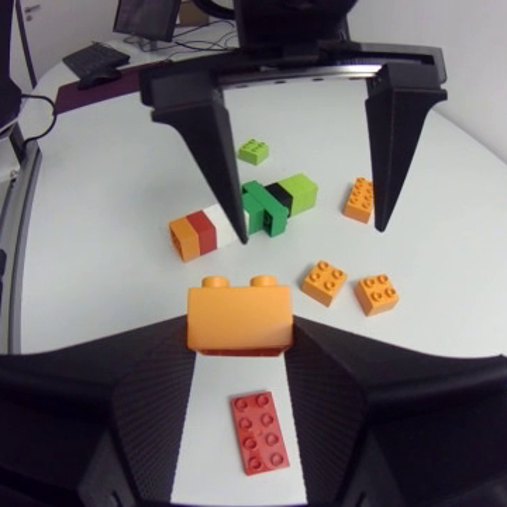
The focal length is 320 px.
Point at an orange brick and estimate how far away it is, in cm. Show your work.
Pixel: (240, 316)
Edges: (186, 316), (292, 316)
Apparent span = 292 - 186 = 106 px
Actual span ~ 3.4 cm
Distance = focal length * actual span / apparent span = 320 * 3.4 / 106 = 10.3 cm
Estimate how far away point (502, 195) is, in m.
0.430
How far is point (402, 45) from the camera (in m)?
0.129
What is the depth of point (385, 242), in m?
0.346
